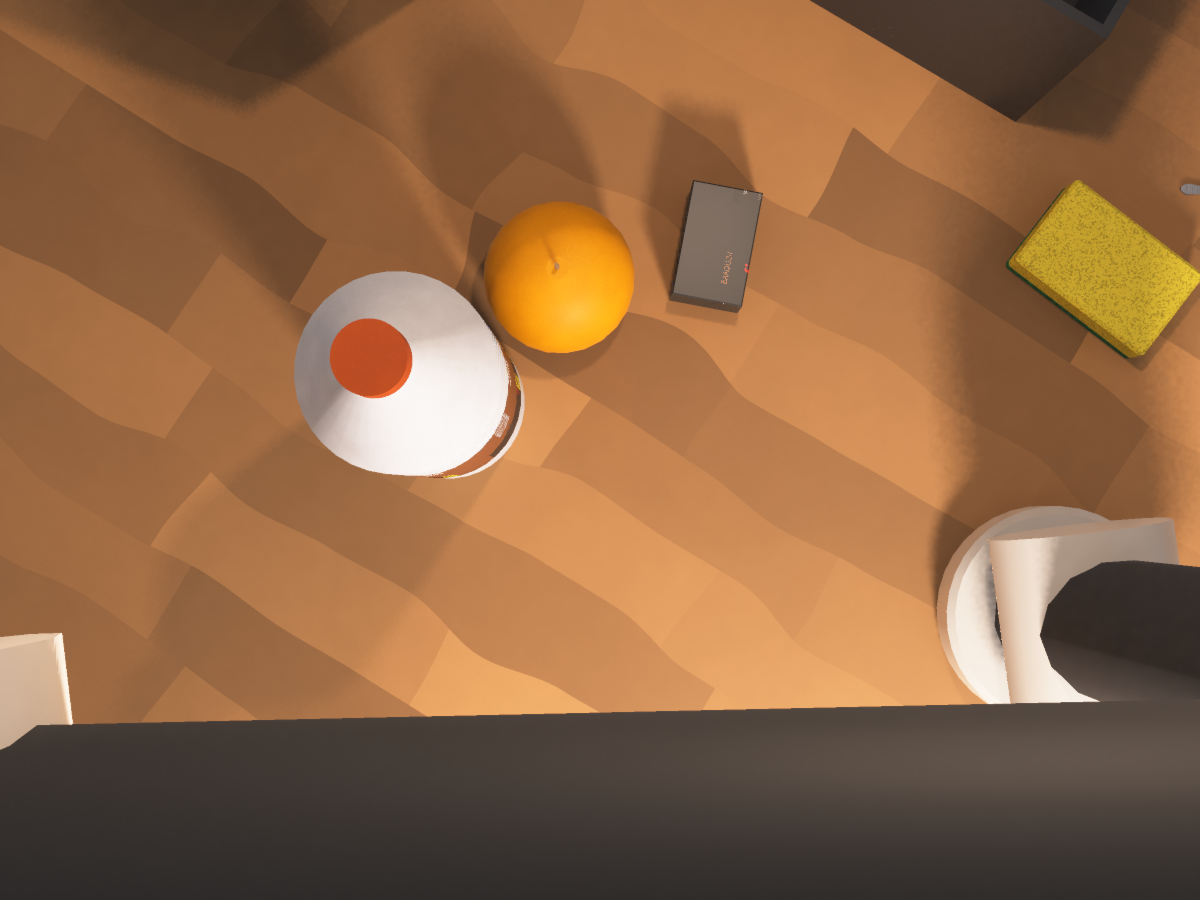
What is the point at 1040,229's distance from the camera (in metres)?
0.902

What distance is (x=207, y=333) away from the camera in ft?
3.046

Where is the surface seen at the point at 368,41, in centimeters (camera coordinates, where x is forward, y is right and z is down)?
(93.2, -13.4, -23.7)

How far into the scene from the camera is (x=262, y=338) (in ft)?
3.045

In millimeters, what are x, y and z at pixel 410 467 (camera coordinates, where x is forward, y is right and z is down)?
(689, -81, 8)

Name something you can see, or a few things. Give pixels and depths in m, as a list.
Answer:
- sponge (1104, 270): 0.900 m
- bottle (407, 379): 0.631 m

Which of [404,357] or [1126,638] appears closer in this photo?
[404,357]

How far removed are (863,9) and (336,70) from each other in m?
0.303

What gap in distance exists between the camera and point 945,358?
92.6cm

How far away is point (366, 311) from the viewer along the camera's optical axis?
65.6 cm

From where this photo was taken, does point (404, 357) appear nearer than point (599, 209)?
Yes

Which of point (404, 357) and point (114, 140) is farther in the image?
point (114, 140)

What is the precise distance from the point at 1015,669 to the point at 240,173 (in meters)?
0.513

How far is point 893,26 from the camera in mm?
897

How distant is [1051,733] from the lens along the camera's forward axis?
0.952ft

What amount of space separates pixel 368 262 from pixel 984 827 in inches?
27.68

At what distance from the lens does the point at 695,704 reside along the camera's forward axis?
0.922 meters

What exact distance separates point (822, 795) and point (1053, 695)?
0.543 m
